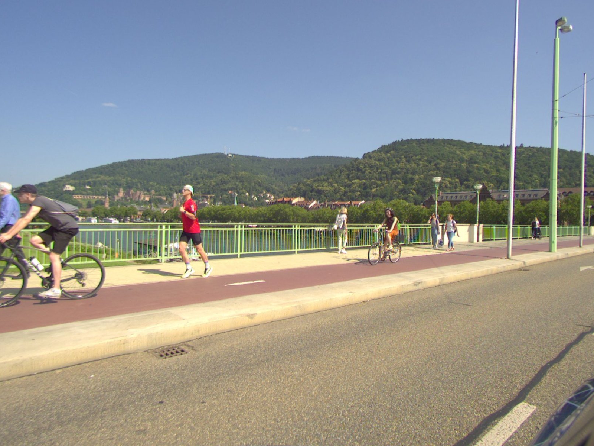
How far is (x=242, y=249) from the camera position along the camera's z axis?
11519 millimetres

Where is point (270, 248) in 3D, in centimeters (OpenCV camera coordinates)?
(-91, 82, 1229)

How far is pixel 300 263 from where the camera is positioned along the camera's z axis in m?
10.4

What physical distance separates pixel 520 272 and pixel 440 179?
8.85m

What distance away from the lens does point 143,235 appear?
9.37 m

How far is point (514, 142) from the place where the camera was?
1419 cm

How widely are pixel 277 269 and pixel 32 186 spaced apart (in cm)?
561

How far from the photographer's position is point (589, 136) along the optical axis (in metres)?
22.4

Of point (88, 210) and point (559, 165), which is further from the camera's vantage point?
point (559, 165)

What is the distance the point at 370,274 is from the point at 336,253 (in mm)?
4511

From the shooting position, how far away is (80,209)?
5.47 m

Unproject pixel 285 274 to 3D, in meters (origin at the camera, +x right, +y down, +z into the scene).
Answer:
(-0.28, 1.14, 8.53)

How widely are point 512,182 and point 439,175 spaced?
5.67 m

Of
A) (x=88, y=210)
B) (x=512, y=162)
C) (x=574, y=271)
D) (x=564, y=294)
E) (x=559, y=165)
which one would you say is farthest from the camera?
(x=559, y=165)

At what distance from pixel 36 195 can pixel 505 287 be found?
9613mm

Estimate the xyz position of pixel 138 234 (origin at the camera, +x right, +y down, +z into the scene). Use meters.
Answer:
(-4.09, 0.28, 9.32)

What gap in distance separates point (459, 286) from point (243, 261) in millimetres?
5599

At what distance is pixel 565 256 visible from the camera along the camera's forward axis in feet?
56.0

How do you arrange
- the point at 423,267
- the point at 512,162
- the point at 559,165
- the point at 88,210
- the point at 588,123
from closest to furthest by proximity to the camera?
the point at 88,210 → the point at 423,267 → the point at 512,162 → the point at 559,165 → the point at 588,123

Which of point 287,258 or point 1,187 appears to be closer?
point 1,187

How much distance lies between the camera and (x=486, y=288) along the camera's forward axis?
8733 millimetres

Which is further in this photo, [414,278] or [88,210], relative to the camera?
[414,278]

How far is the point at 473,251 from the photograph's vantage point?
16.1 m
